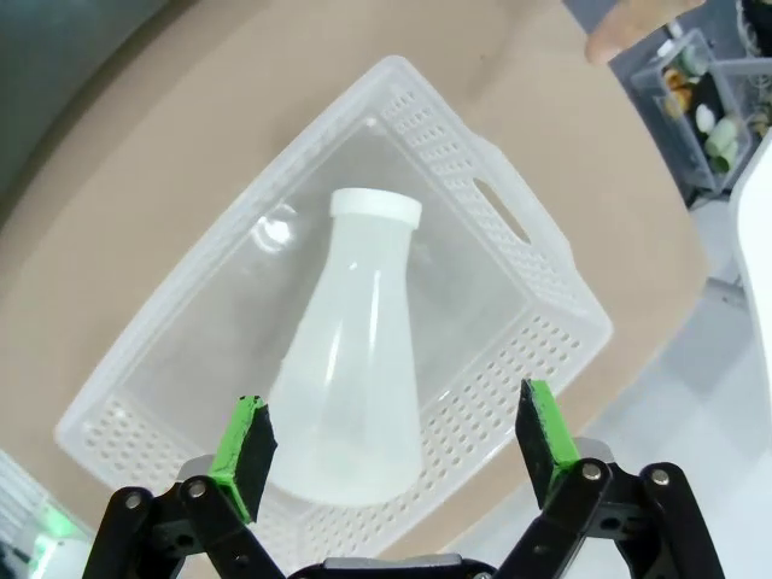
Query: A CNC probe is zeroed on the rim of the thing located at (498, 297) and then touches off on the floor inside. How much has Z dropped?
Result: 7 cm.
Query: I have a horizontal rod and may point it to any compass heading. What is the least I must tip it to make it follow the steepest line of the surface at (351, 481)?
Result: 20°.
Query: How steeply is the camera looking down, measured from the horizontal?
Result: 73°.
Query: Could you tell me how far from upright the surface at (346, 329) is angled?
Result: 65°.
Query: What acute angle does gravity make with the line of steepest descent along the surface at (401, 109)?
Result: 4°.
